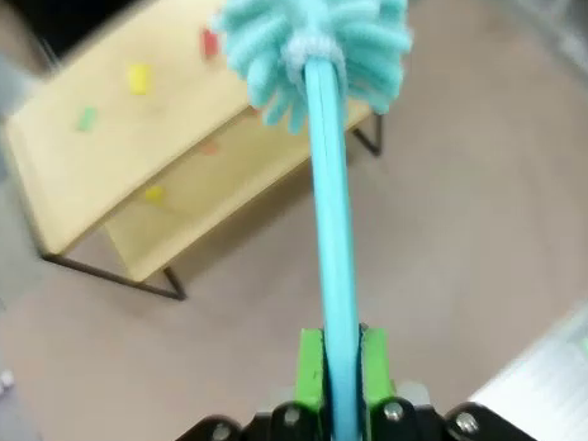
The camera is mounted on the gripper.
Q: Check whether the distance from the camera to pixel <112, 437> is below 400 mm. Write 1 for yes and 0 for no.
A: 0
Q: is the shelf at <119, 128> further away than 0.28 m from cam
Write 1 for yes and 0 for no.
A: 1
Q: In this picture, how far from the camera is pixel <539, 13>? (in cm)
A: around 175.3 cm
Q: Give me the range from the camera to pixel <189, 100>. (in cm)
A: around 42.3 cm
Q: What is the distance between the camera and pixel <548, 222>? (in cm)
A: around 67.3 cm
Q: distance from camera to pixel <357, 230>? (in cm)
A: around 71.7 cm
